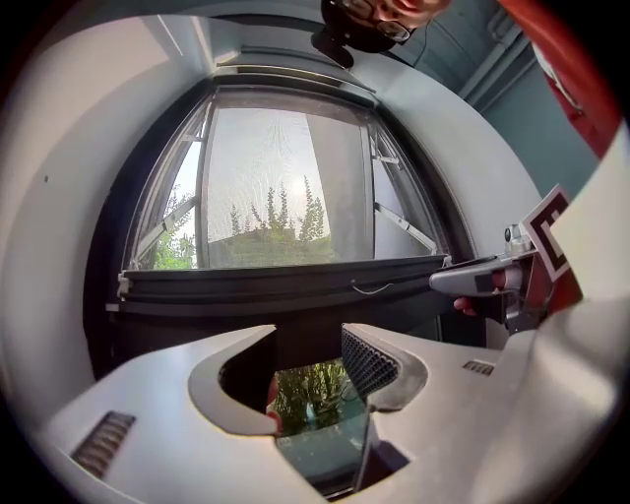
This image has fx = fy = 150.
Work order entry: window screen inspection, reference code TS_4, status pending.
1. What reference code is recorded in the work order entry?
The code is TS_4.
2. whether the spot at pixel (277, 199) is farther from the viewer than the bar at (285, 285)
Yes.
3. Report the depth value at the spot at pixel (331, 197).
569 millimetres.
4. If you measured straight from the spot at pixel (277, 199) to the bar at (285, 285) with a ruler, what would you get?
413 millimetres.
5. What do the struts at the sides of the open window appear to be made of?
The struts appear to be made of metal.
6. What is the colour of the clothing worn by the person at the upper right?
The clothing is red.
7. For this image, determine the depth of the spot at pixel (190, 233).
395 millimetres.
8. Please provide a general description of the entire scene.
The wide-angle view shows an open window with a screen across it, set in a pale wall, with greenery and a bright sky beyond. A person wearing glasses appears upside down or tilted at the top edge, and a hand-held device bearing a black and white square marker is visible on the right. Pale parts of the gripper occupy the foreground.
